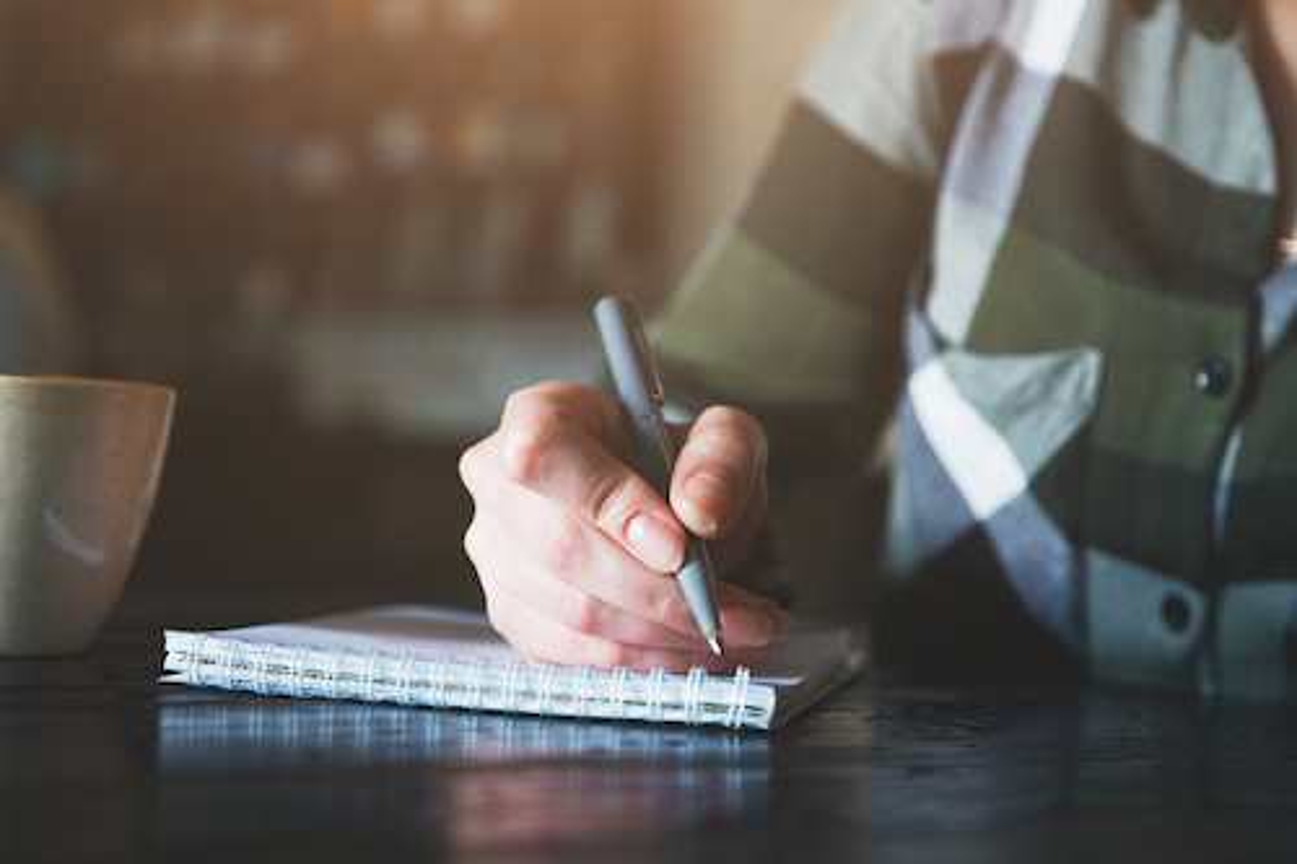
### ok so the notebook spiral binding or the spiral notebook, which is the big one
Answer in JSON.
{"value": "spiral notebook"}

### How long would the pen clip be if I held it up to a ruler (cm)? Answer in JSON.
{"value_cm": 3.9}

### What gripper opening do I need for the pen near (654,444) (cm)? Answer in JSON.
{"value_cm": 1.2}

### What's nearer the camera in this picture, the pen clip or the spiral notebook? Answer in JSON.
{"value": "spiral notebook"}

